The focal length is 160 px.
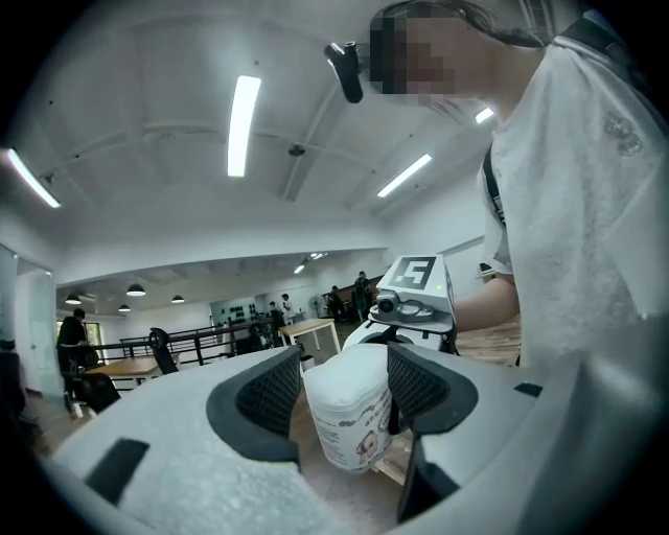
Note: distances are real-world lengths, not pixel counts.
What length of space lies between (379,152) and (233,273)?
526.2 centimetres

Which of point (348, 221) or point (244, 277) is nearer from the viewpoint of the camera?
point (348, 221)

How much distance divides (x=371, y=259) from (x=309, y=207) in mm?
2382

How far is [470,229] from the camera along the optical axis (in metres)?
2.864

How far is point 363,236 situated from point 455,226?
7.300 feet

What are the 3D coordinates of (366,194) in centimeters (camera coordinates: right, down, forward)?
(61.3, -169.7, 347.6)

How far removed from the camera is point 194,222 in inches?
79.32

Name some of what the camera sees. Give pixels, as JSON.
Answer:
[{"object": "container", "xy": [355, 413]}]

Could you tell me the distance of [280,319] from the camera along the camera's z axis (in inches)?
129.83

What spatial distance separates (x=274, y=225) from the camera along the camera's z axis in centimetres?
280.1

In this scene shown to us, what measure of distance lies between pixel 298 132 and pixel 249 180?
4.227 feet

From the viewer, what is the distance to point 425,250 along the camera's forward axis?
12.154 feet

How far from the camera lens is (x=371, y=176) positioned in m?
3.054

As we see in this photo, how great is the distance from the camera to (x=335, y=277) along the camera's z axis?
525.9cm

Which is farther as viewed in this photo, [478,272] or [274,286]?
[274,286]

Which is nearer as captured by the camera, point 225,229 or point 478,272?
point 225,229

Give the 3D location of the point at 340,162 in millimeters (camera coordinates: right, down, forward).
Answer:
(2, -1971, 2646)

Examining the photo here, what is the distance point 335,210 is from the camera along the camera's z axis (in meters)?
3.676
